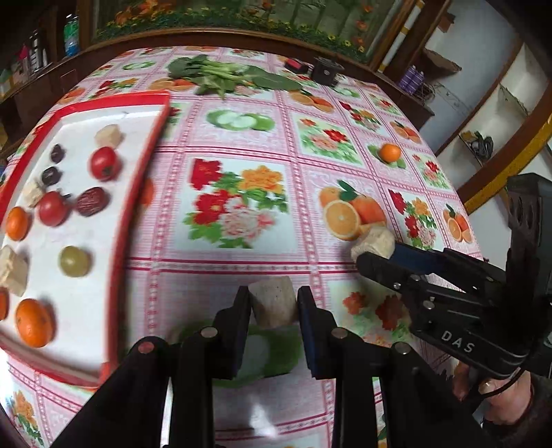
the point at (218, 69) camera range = 27cm
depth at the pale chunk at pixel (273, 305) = 10cm
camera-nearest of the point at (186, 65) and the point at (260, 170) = the point at (260, 170)
